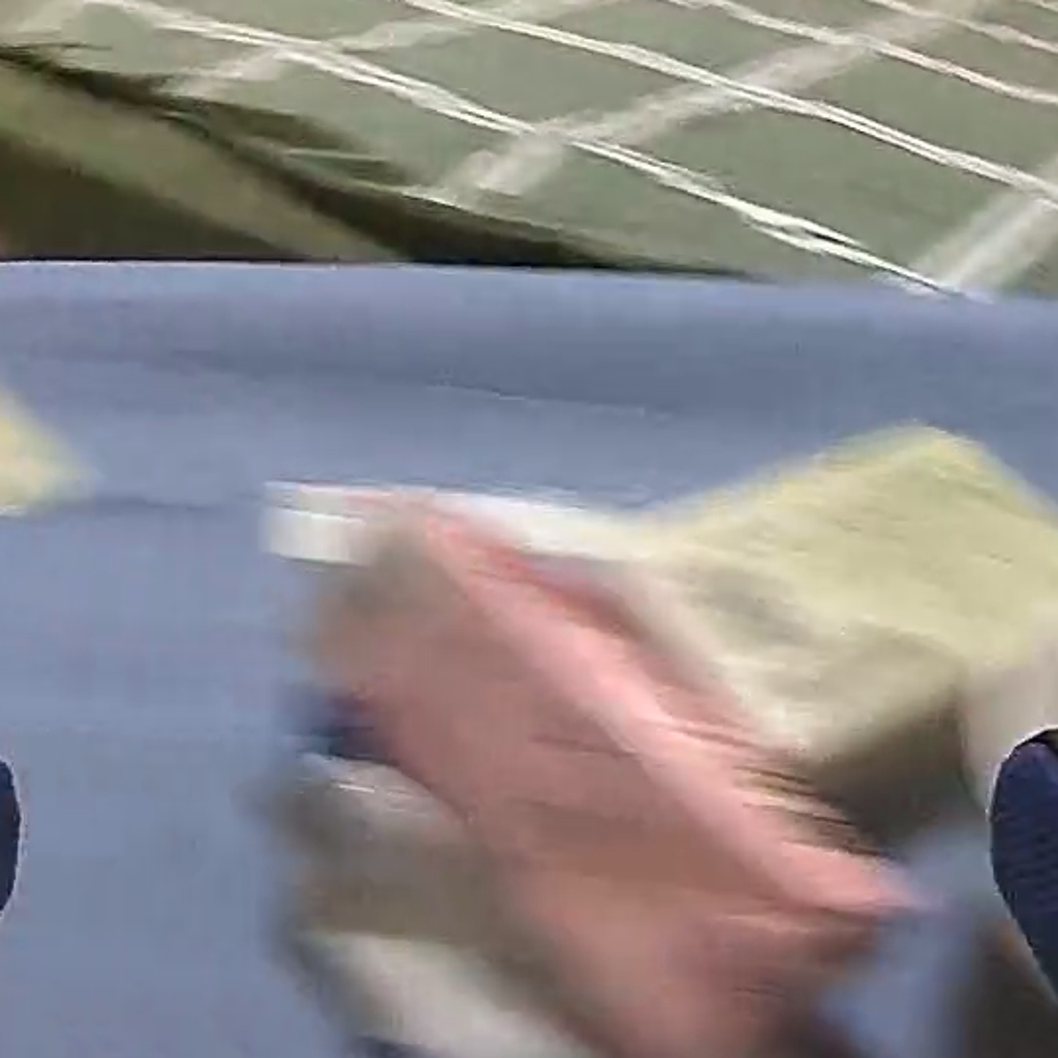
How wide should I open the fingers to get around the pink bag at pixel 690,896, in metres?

0.047 m or so.

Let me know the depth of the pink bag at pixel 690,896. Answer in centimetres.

That's 17.4 cm.

